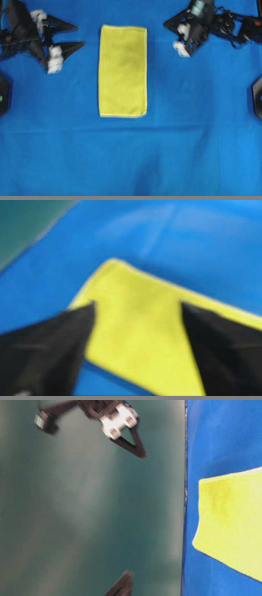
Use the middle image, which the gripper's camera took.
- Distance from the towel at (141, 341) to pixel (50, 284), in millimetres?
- about 140 mm
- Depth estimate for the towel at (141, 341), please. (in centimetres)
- about 33.8 cm
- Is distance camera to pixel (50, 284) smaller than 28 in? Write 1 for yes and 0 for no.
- 1
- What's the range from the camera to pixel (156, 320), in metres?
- about 0.358 m
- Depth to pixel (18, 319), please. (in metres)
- about 0.344 m
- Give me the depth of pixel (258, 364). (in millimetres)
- about 88 mm
